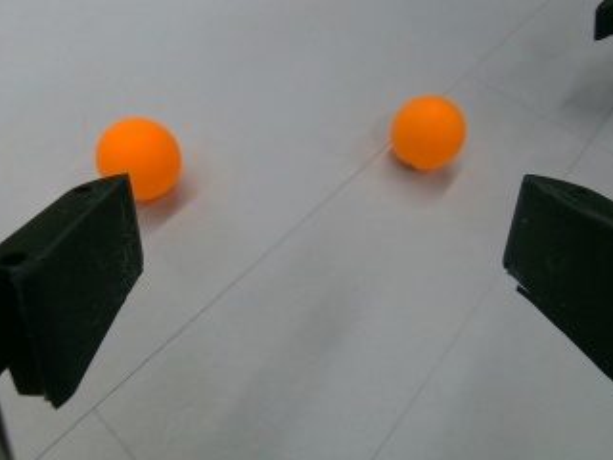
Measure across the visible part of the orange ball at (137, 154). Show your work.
Real size ≈ 3.9 cm
Edges: (105, 131), (175, 181)
Apparent size = √((175 - 105)² + (181 - 131)²) = 86 px
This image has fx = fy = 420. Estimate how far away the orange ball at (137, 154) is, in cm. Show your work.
Depth = focal length · real size / apparent size = 420 · 3.9 / 86 = 19.0 cm
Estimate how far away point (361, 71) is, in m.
0.29
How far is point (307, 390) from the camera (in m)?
0.17
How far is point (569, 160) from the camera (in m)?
0.26
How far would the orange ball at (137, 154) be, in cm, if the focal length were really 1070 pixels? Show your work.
Depth = focal length · real size / apparent size = 1070 · 3.9 / 86 = 48.5 cm
